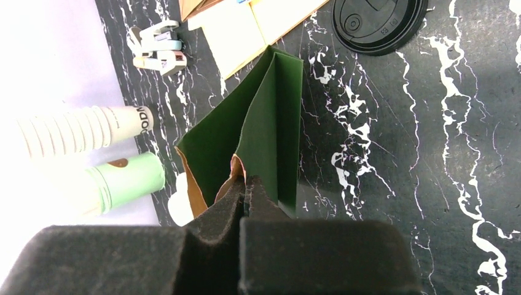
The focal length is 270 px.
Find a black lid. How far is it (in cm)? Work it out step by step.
Location: (376, 24)
Opposite edges: (333, 27), (419, 27)
Size in pixels = 419 - 333 = 86 px
Physical size ≈ 8.3 cm
Depth = focal length × physical size / size in pixels = 270 × 8.3 / 86 = 26.1 cm
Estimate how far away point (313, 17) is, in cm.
33.3
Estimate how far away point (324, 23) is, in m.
0.327
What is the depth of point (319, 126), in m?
0.366
